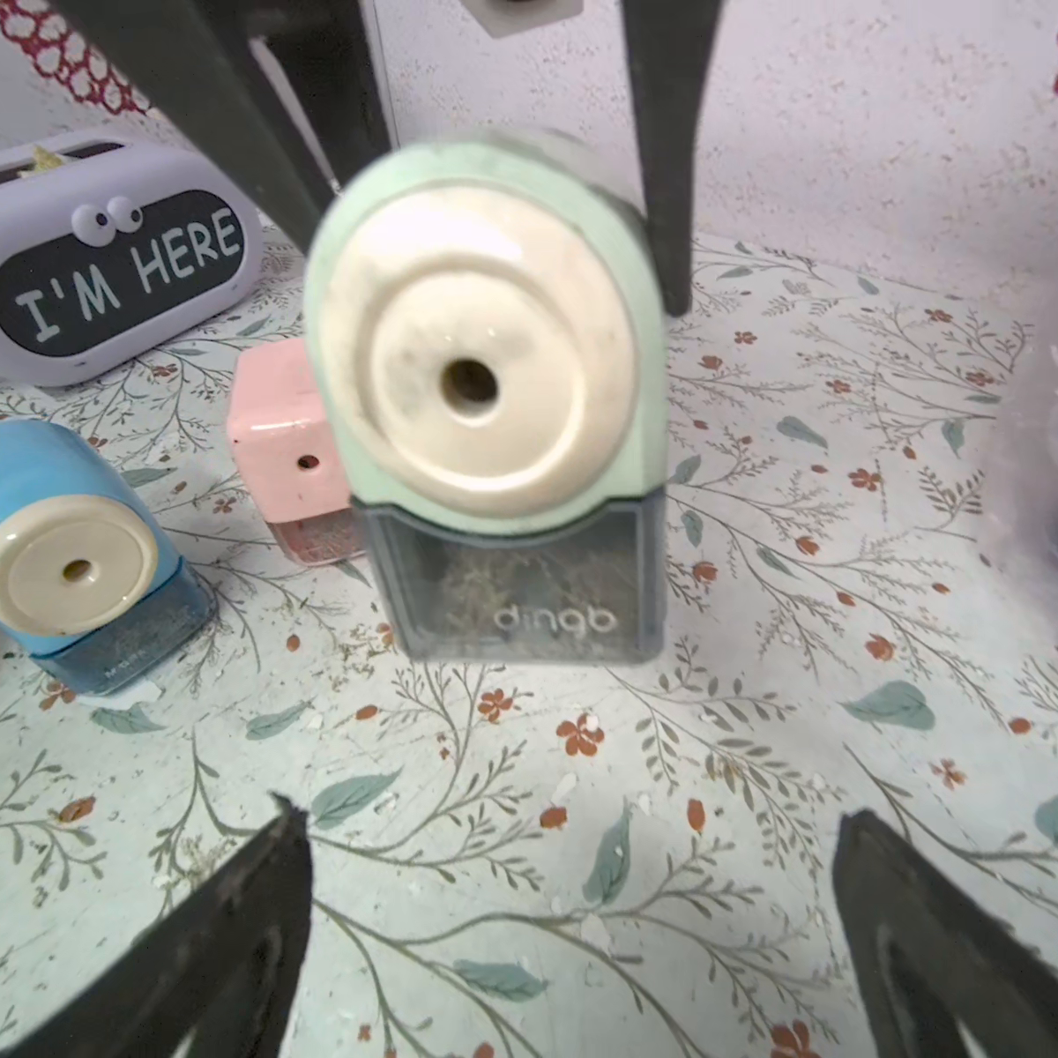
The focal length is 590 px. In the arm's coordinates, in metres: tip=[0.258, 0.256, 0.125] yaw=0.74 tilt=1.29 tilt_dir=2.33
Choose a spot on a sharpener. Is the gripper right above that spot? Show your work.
Sharpener: pixel (52, 545)
Going straight down, the gripper lands at: (603, 1010)
Gap right in the image: about -0.177 m
Gap up in the image: about 0.100 m
Image right, in the arm's axes = (cos(yaw), sin(yaw)) = (cos(0.74), sin(0.74)) = (0.738, 0.674)
Image up, in the arm's axes = (-sin(yaw), cos(yaw)) = (-0.674, 0.738)
Move = gap right * image right + gap up * image up = -0.177 * (0.738, 0.674) + 0.100 * (-0.674, 0.738) = (-0.198, -0.045) m
Goal = tip + move = (0.258, 0.256) + (-0.198, -0.045) = (0.060, 0.211) m
Distance to move = sqrt((-0.198)^2 + (-0.045)^2) = 0.203 m
Lined up (within 0.02 m)? 0.203 >= 0.02, so no
